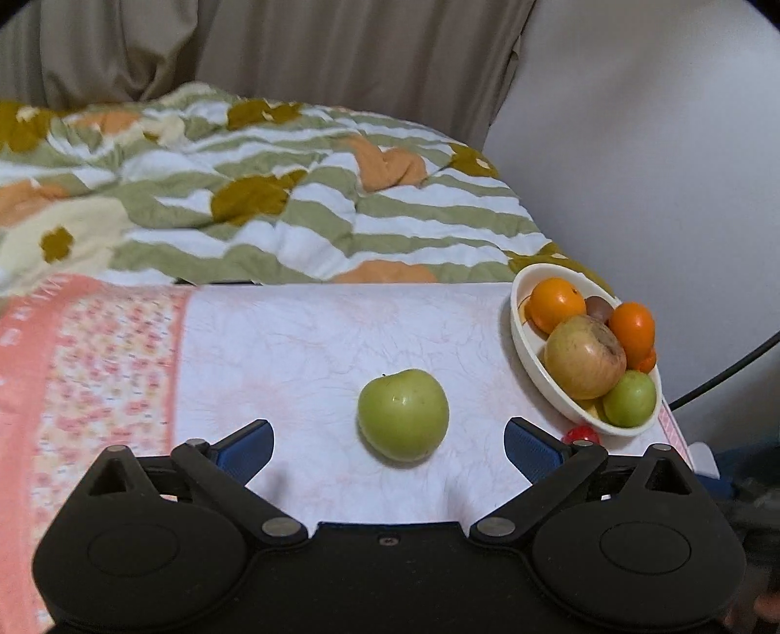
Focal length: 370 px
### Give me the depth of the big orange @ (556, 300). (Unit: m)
It's about 0.307 metres away.

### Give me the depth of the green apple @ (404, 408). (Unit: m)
It's about 0.199 metres away.

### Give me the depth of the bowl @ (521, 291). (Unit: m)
It's about 0.333 metres away.

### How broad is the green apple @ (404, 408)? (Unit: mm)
About 53 millimetres.

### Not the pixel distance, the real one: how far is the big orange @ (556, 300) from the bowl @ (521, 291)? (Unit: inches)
Around 1.5 inches.

